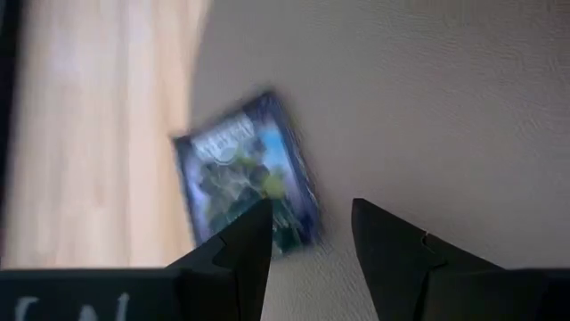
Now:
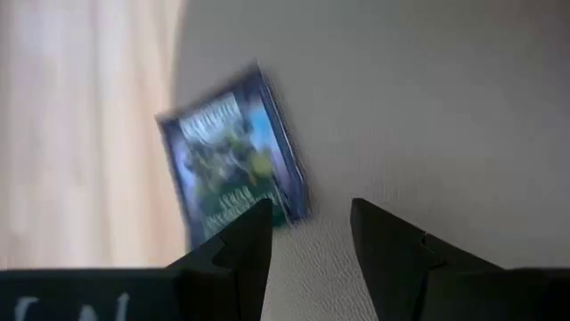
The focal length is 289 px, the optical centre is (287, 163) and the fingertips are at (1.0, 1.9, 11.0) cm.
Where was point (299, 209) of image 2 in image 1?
[313, 232]
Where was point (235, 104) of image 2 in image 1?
[249, 124]
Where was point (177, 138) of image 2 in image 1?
[189, 156]
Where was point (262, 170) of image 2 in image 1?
[274, 191]
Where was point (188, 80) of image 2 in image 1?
[203, 99]
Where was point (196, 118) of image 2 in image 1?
[209, 135]
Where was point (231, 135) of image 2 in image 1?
[242, 154]
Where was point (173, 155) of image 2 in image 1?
[184, 173]
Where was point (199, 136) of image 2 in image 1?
[210, 154]
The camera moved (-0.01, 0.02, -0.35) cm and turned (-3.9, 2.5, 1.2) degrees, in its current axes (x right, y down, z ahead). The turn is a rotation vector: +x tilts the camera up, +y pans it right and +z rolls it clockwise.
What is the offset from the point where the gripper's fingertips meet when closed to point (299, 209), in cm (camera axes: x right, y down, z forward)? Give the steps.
Match in image 1: (313, 232)
Lens distortion: small
Corrected for the turn = (313, 232) rotated by (3.9, -2.5, -1.2) degrees = (301, 211)
Parallax in x = 301 - 299 = 2 px, too small to triangulate
Depth ≈ 12.5 cm
Right of the camera = (x - centre x) · depth / focal length = (299 - 287) · 12.5 / 289 = 0.5 cm
Down from the camera = (y - centre y) · depth / focal length = (209 - 163) · 12.5 / 289 = 2.0 cm
Offset = (right, down, depth) - fingertips = (0.5, 2.0, 12.5) - (1.0, 1.9, 11.0) = (-0.5, 0.1, 1.5) cm
Is that point where the fingertips would close? maybe
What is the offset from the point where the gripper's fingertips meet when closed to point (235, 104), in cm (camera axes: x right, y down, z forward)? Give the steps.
Match in image 1: (249, 124)
Lens distortion: small
Corrected for the turn = (249, 124) rotated by (3.9, -2.5, -1.2) degrees = (235, 104)
Parallax in x = 235 - 235 = 0 px, too small to triangulate
Depth ≈ 14.1 cm
Right of the camera = (x - centre x) · depth / focal length = (235 - 287) · 14.1 / 289 = -2.5 cm
Down from the camera = (y - centre y) · depth / focal length = (104 - 163) · 14.1 / 289 = -2.9 cm
Offset = (right, down, depth) - fingertips = (-2.5, -2.9, 14.1) - (1.0, 1.9, 11.0) = (-3.5, -4.8, 3.1) cm
Is that point where the fingertips would close? no
